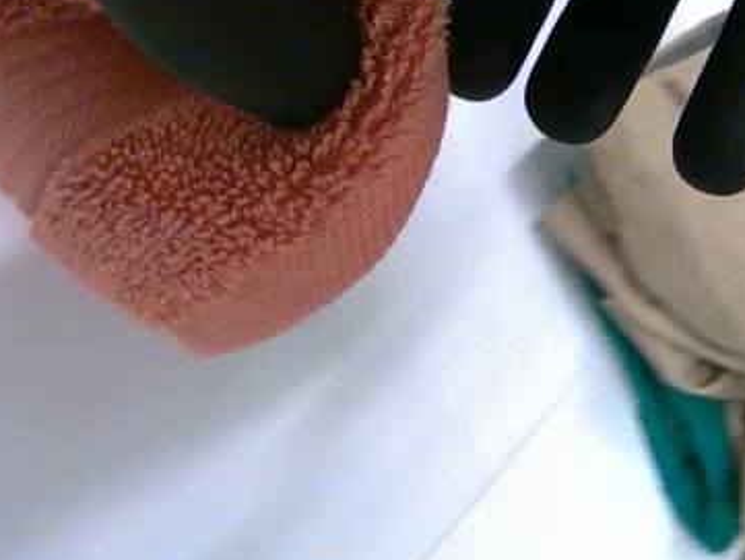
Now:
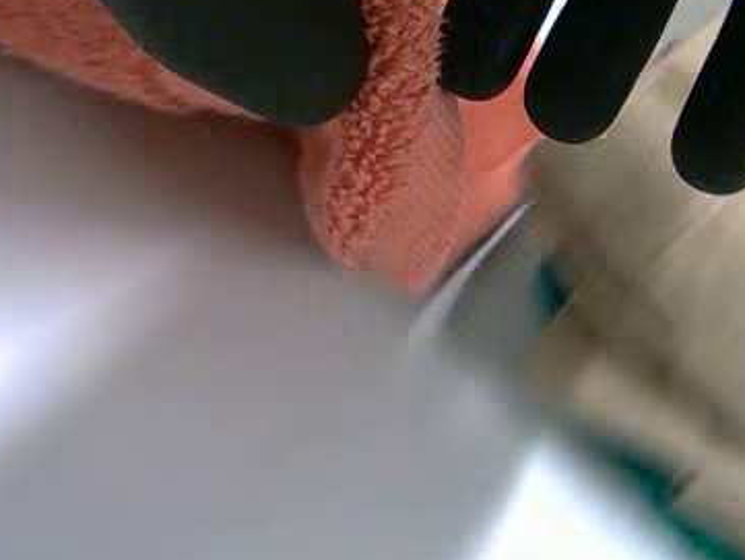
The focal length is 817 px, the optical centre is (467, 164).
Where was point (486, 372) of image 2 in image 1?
[521, 210]
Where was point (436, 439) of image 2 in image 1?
[483, 238]
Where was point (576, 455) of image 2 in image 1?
[557, 266]
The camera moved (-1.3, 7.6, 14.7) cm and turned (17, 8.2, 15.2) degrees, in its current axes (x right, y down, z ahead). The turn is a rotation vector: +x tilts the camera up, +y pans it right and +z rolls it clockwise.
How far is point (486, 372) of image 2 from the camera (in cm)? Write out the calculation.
In image 1: (521, 210)
Lens distortion: small
With the camera's turn undone = (521, 210) rotated by (-17, -8.2, -15.2) degrees = (449, 461)
Shift in y = 461 - 372 = 89 px
Pixels from centre = 461 - 164 = 297 px
Depth = (focal length * move down - pixels from centre * move ahead) / shift = (817 * 7.6 - 297 * 14.7) / 89 = (6209.2 - 4365.9) / 89 = 1843.3 / 89 = 20.7 cm
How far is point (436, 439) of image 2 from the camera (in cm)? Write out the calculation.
In image 1: (483, 238)
Lens distortion: small
With the camera's turn undone = (483, 238) rotated by (-17, -8.2, -15.2) degrees = (417, 504)
Shift in y = 504 - 439 = 65 px
Pixels from centre = 504 - 164 = 340 px
Depth = (focal length * move down - pixels from centre * move ahead) / shift = (817 * 7.6 - 340 * 14.7) / 65 = (6209.2 - 4998) / 65 = 1211.2 / 65 = 18.6 cm
